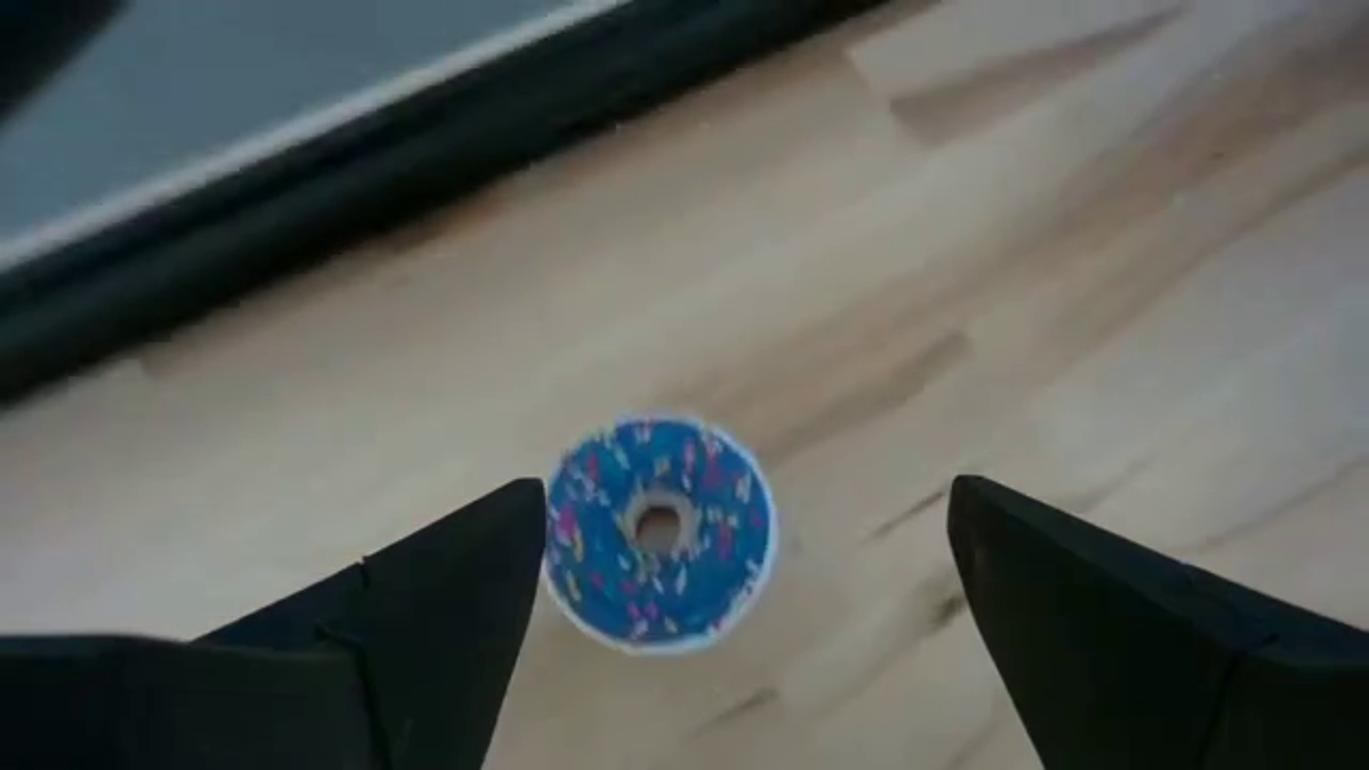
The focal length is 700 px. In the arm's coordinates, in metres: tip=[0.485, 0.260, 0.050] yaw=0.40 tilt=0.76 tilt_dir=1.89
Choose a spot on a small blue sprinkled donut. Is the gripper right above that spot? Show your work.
Small blue sprinkled donut: at (657, 531)
Where the gripper would land: (736, 541)
Error right in the picture ≈ -0.015 m
Error up in the picture ≈ 0.002 m
Picture right, in the arm's axes = (cos(yaw), sin(yaw)) = (cos(0.40), sin(0.40)) = (0.921, 0.389)
Picture up, in the arm's axes = (-sin(yaw), cos(yaw)) = (-0.389, 0.921)
Move = error right × picture right + error up × picture up = -0.015 × (0.921, 0.389) + 0.002 × (-0.389, 0.921) = (-0.015, -0.004) m
Goal = tip + move = (0.485, 0.260) + (-0.015, -0.004) = (0.470, 0.256) m
Distance to move = √((-0.015)² + (-0.004)²) = 0.016 m
Lined up (within 0.02 m)? 0.016 < 0.02, so yes
